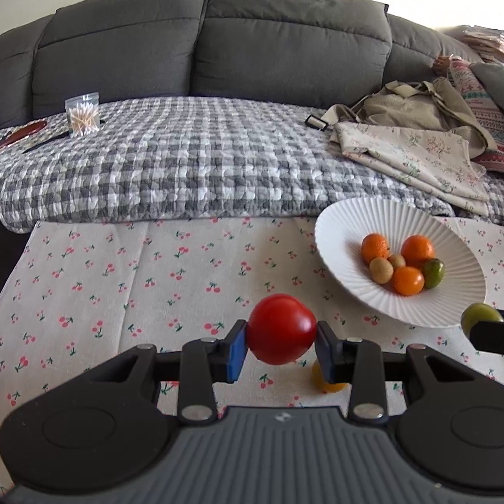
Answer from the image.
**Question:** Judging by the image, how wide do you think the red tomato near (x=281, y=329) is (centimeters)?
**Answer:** 3.4 cm wide.

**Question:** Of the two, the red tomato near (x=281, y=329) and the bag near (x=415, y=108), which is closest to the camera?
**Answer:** The red tomato, by the look of it.

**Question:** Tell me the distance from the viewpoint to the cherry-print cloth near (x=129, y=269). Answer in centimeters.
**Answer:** The camera is 29.1 cm from the cherry-print cloth near (x=129, y=269).

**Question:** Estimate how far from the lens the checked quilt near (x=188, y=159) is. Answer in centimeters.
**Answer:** Around 37.2 cm.

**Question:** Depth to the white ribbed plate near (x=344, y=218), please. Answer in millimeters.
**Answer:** I'd estimate 356 mm.

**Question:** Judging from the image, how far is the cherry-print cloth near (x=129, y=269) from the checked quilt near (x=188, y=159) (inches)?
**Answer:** Close to 6.8 in.

